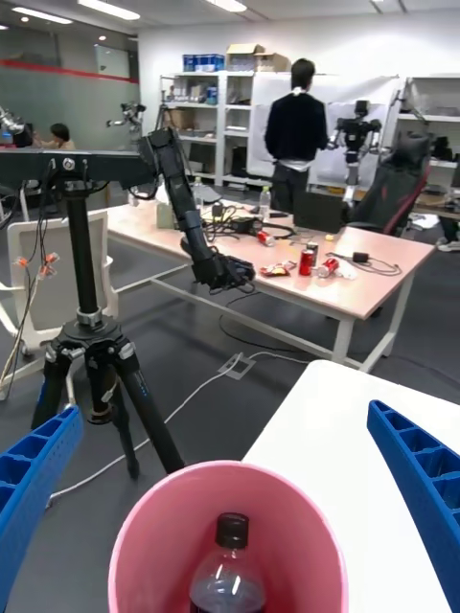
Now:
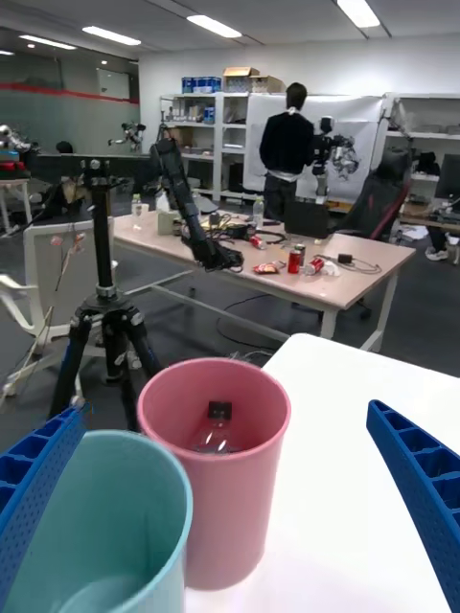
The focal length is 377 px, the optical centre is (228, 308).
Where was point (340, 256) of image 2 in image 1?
[355, 254]
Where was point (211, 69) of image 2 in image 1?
[214, 46]
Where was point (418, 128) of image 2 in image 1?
[432, 111]
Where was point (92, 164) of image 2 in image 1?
[65, 163]
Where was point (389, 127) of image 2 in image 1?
[401, 110]
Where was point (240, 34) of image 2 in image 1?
[245, 8]
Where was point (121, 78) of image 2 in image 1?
[120, 55]
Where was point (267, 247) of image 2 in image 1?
[275, 243]
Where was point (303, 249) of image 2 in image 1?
[315, 248]
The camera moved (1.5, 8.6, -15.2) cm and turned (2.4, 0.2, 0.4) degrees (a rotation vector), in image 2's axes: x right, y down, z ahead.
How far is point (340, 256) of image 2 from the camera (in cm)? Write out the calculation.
In image 1: (355, 254)
Lens distortion: small
Corrected for the turn = (355, 254) rotated by (-2.4, -0.2, -0.4) degrees = (353, 269)
Shift in x = 353 − 340 = 13 px
Pixels from centre = 353 − 228 = 125 px
Depth = (focal length × move right − pixels from centre × move ahead) ÷ shift = (377 × 1.5 − 125 × (-15.2)) ÷ 13 = (565.5 − (-1900)) ÷ 13 = 2465.5 ÷ 13 = 189.7 cm
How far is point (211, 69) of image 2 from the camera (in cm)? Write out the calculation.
In image 1: (214, 46)
Lens distortion: small
Corrected for the turn = (214, 46) rotated by (-2.4, -0.2, -0.4) degrees = (211, 69)
Shift in x = 211 − 211 = 0 px, too small to triangulate
Depth by eye ≈ 695.6 cm
